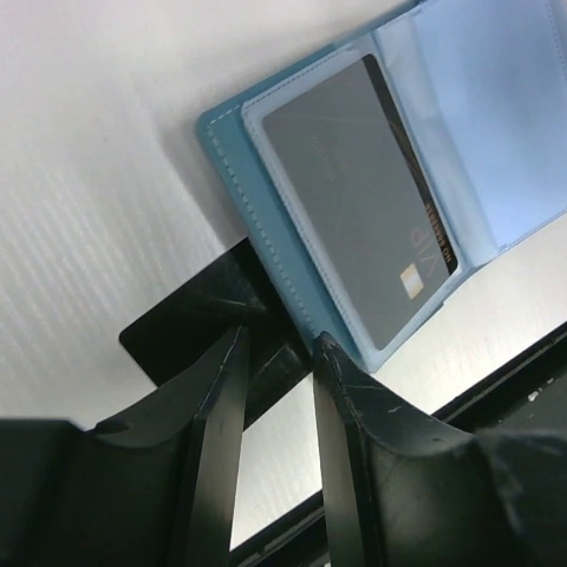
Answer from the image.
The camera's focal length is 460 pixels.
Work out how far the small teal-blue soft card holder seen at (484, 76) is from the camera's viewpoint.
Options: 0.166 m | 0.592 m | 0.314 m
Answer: 0.166 m
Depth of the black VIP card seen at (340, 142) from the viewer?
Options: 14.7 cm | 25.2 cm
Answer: 14.7 cm
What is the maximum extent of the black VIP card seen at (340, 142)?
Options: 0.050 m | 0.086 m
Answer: 0.086 m
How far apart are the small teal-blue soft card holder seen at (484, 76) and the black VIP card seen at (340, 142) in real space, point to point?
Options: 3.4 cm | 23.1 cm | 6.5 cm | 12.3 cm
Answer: 6.5 cm
